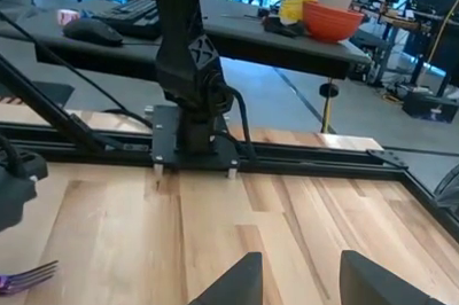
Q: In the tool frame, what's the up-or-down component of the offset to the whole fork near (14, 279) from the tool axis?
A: 12.4 cm down
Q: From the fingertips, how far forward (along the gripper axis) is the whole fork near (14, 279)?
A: 19.0 cm
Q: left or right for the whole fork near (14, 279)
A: left
